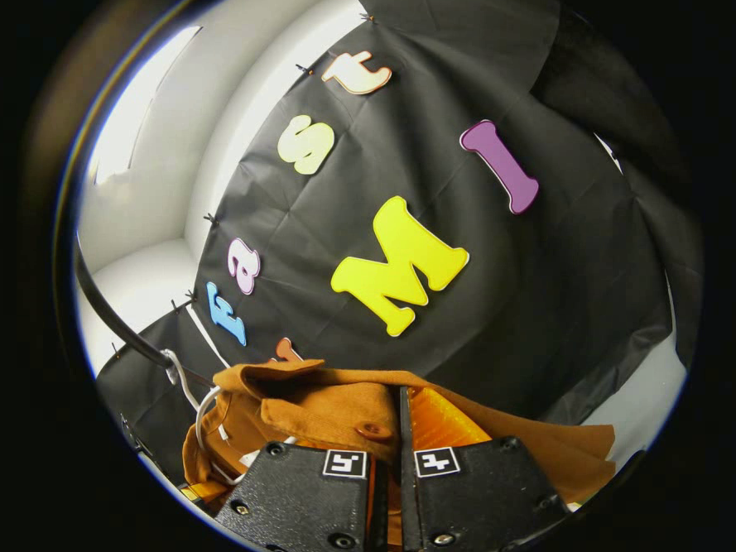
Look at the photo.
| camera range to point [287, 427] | 3.2 inches |
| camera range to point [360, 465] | 2.3 inches |
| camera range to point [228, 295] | 31.8 inches |
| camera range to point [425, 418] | 3.7 inches |
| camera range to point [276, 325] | 31.0 inches |
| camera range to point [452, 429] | 3.2 inches |
